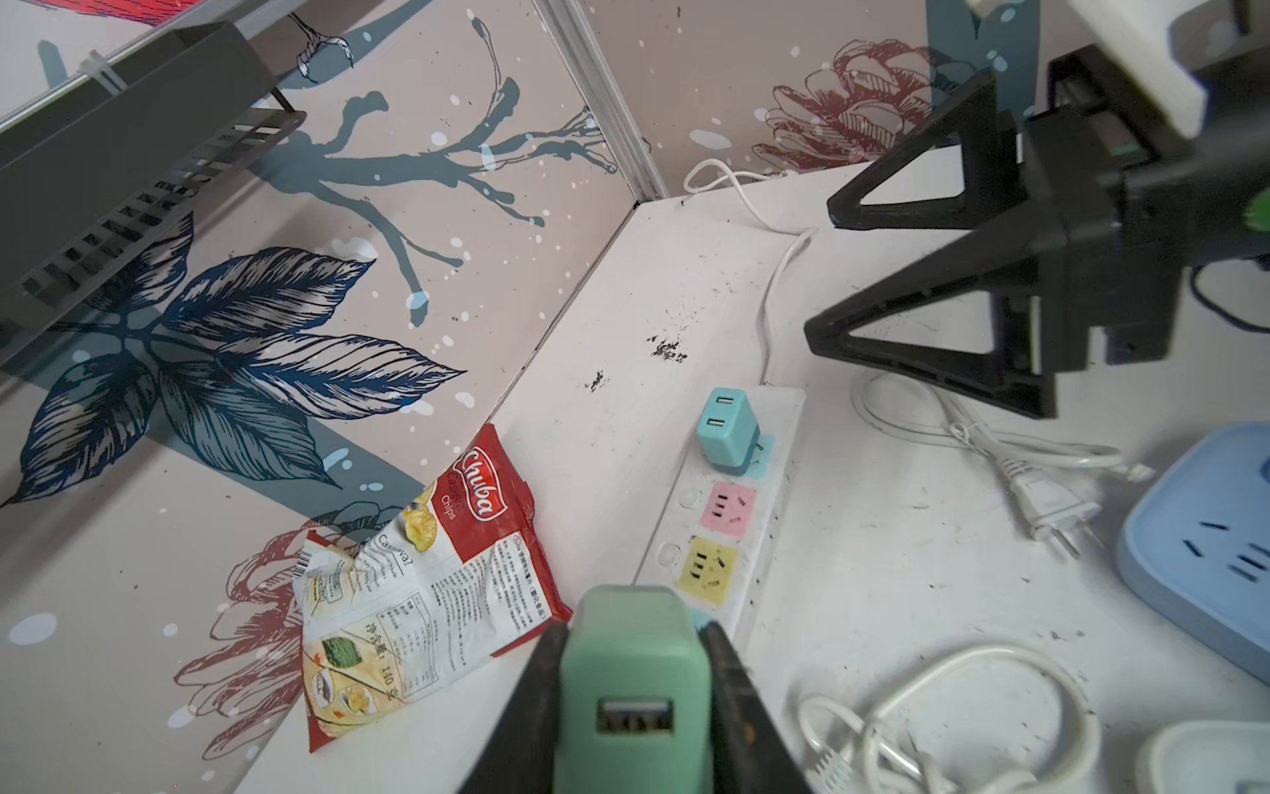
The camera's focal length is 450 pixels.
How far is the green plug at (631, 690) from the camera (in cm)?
7.5
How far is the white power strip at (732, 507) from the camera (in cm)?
32.4
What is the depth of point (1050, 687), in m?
0.211
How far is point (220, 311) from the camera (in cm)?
42.4
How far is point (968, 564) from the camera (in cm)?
25.3
